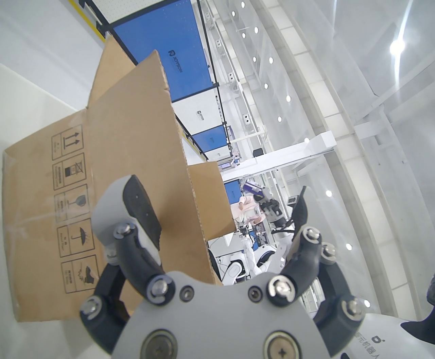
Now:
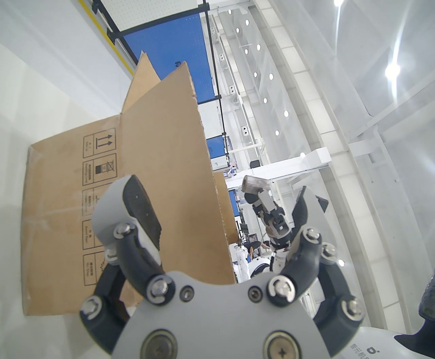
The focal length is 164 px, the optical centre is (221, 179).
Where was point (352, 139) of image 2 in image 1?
[358, 121]
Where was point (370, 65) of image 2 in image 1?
[373, 42]
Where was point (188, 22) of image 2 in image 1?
[178, 8]
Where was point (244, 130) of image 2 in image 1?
[246, 118]
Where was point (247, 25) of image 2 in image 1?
[243, 7]
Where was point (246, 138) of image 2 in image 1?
[248, 126]
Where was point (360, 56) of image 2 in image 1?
[362, 33]
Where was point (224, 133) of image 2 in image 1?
[224, 122]
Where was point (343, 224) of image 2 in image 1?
[350, 208]
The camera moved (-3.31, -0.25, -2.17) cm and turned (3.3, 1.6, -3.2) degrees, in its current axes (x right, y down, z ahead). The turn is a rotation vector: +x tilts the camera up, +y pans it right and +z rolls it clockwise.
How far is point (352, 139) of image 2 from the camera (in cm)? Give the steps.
Match in image 1: (358, 121)
Lens distortion: too large to triangulate
Depth by eye ~ 576.3 cm
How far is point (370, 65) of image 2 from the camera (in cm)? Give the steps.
Match in image 1: (373, 42)
Lens distortion: too large to triangulate
Depth by eye ~ 436.8 cm
